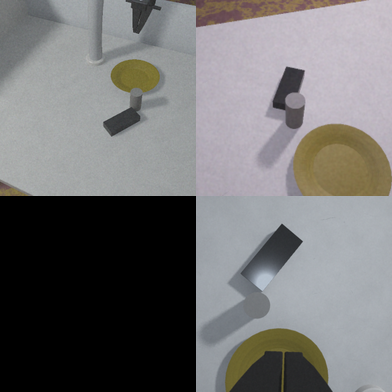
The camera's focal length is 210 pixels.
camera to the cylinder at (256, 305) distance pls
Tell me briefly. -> 35 cm from the camera.
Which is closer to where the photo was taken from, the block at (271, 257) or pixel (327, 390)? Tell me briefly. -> Pixel (327, 390), I think.
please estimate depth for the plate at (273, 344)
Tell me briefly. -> Close to 43 cm.
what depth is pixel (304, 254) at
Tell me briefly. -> Close to 45 cm.
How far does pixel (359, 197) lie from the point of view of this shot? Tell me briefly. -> The camera is 47 cm from pixel (359, 197).
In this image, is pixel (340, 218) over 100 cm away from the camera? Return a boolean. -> false
